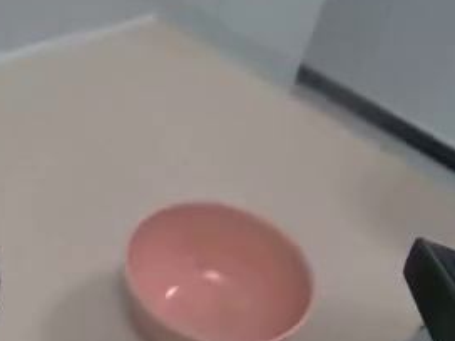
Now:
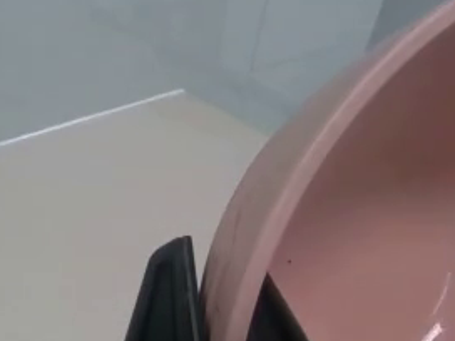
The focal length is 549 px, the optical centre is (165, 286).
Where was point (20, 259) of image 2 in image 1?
[18, 166]
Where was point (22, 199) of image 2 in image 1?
[13, 109]
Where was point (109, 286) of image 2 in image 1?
[104, 192]
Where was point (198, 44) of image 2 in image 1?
out of view
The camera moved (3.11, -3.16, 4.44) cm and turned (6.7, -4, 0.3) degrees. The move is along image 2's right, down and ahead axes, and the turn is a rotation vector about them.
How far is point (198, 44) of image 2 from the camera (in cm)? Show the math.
Same point in image 1: out of view, so can't triangulate
Depth by eye: about 90.0 cm
